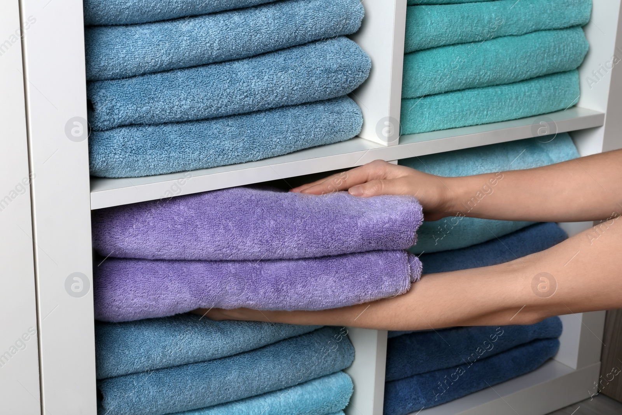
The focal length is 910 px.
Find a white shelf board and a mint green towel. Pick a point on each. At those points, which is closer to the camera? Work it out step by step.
White shelf board: at (326, 159), depth ≈ 106.8 cm
Mint green towel: at (491, 62), depth ≈ 118.7 cm
Depths: 106.8 < 118.7
Answer: white shelf board
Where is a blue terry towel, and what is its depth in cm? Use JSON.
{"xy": [231, 86], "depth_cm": 100.3}
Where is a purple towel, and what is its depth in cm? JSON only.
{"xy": [257, 225], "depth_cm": 98.5}
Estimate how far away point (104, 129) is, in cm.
96.3
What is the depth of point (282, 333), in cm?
112.3
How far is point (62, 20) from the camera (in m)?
0.90
